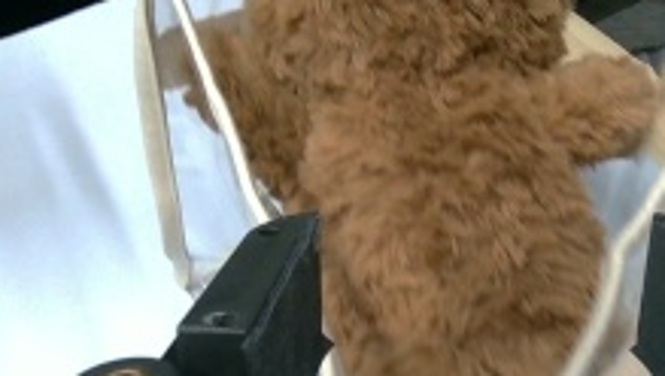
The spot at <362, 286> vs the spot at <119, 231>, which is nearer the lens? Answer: Going with the spot at <362, 286>.
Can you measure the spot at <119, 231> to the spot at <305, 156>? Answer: approx 8.9 inches
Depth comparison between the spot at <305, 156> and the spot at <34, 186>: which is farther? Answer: The spot at <34, 186> is farther.
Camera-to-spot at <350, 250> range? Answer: I'd say 8.7 inches.
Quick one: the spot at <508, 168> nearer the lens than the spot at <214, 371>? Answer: No.
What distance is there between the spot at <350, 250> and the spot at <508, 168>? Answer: That's roughly 2.3 inches.
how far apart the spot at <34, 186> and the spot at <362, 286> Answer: The distance is about 13.2 inches.
